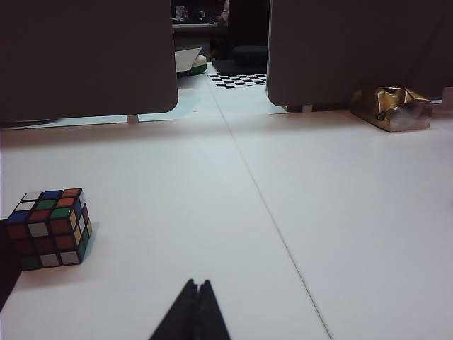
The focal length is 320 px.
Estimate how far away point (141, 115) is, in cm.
75.4
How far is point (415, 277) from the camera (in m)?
0.310
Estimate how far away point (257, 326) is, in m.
0.264
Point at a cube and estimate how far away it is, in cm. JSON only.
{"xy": [49, 229], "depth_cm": 30.3}
